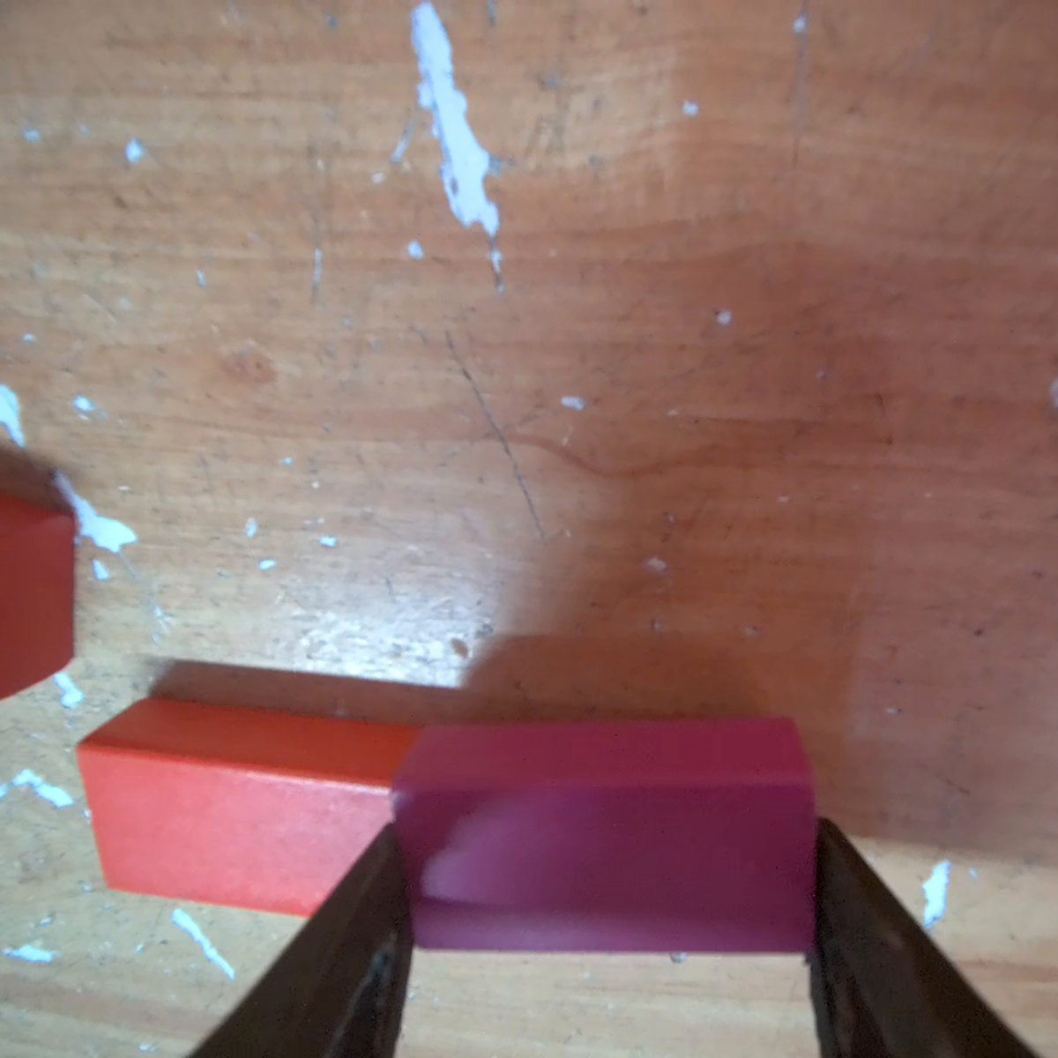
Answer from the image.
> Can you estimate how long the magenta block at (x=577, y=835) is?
6.0 cm
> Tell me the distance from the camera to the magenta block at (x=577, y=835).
8.5 cm
